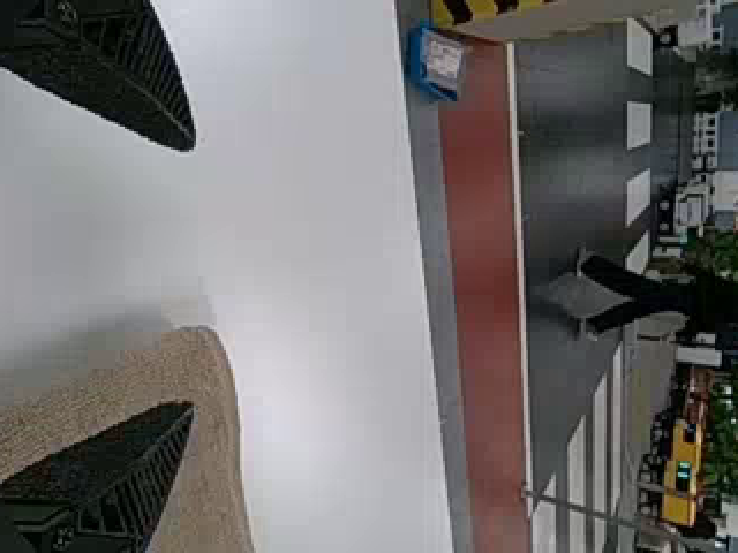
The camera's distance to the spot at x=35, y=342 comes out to 241 mm.
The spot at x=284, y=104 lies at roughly 354 mm from the camera.
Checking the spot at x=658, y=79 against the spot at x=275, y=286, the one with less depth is the spot at x=275, y=286.
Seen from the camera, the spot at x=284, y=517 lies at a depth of 378 mm.
